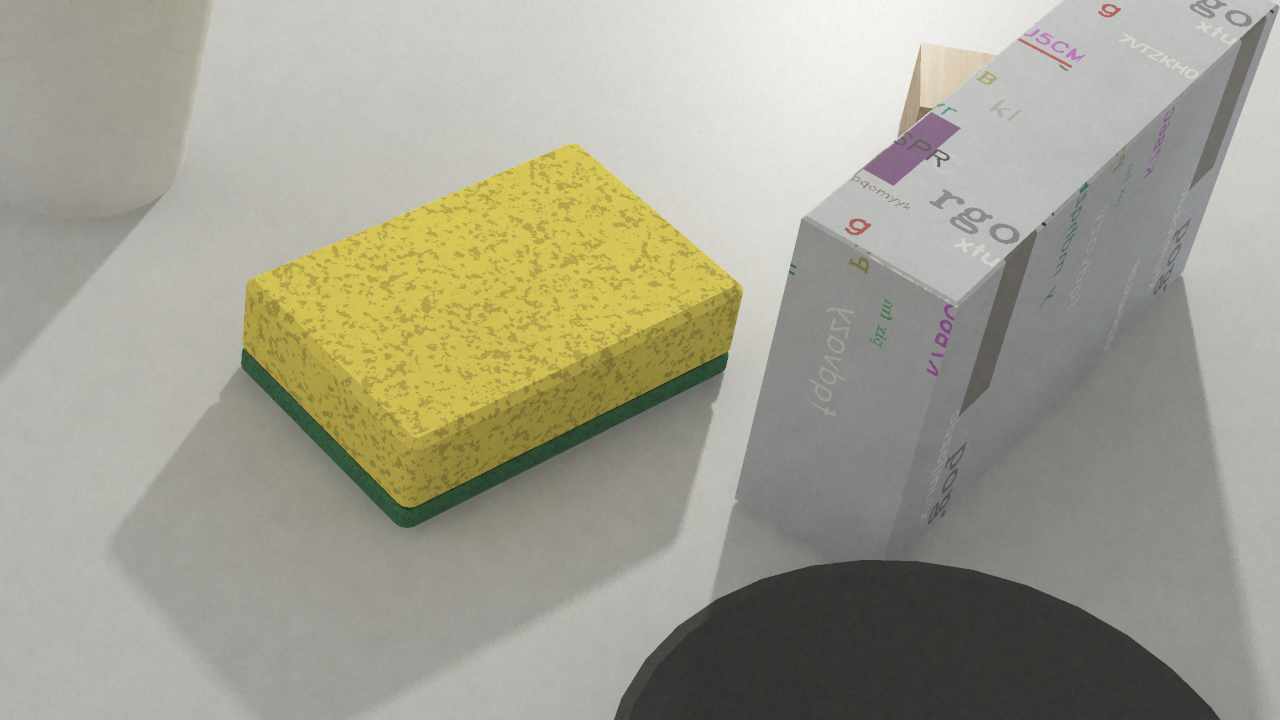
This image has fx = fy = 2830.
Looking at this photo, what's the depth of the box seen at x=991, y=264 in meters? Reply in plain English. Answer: Around 0.624m.
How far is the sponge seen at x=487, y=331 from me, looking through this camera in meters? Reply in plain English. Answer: 0.677m, roughly.
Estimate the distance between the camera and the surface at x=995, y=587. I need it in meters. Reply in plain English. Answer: The surface at x=995, y=587 sits about 0.648m away.
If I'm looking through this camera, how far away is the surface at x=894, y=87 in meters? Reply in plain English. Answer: It's roughly 0.821m from the lens.
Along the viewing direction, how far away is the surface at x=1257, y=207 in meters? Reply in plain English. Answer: 0.804m, roughly.
